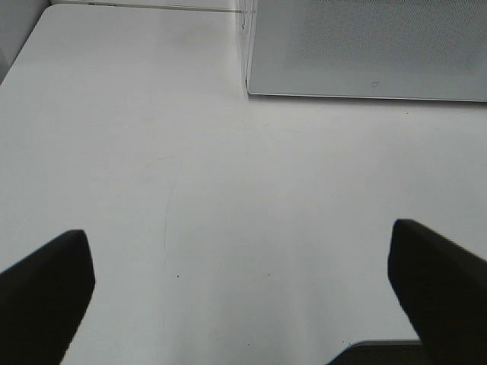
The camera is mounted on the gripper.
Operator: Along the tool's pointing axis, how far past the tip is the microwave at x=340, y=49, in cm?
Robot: 40.3
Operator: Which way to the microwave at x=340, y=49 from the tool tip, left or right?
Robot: right
